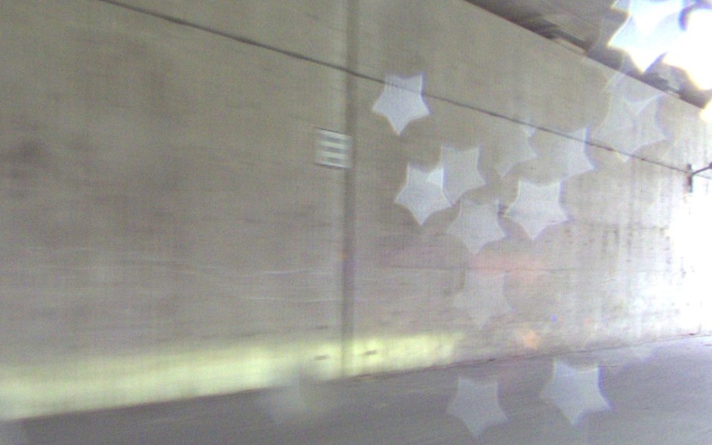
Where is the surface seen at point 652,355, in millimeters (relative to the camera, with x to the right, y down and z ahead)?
(4939, 2218, 13544)

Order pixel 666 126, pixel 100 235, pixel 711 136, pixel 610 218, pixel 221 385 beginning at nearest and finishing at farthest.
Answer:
1. pixel 100 235
2. pixel 221 385
3. pixel 610 218
4. pixel 666 126
5. pixel 711 136

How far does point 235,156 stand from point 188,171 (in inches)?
26.6

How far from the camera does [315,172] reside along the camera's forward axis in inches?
350

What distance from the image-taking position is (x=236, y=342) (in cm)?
782

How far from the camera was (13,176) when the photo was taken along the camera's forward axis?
583cm

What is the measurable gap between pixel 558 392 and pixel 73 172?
5.93m

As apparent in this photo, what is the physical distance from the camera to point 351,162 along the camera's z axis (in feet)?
30.7

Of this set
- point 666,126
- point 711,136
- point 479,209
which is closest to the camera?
point 479,209

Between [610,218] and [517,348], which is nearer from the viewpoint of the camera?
[517,348]

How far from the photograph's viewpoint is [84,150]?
21.0 ft

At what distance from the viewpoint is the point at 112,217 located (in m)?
6.62

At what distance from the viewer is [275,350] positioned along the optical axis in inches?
325

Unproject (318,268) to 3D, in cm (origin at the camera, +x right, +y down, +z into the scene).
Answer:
(-46, 54, 887)

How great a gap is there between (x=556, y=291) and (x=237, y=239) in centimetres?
771

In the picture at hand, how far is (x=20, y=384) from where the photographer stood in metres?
5.78

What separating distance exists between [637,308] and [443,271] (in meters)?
7.44

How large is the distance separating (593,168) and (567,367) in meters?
5.01

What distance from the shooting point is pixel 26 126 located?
596 cm

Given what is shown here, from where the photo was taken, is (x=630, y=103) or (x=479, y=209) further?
(x=630, y=103)

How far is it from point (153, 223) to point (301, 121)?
2459mm

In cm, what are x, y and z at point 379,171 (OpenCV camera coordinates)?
(27, -63, 986)

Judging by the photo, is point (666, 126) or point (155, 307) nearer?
point (155, 307)
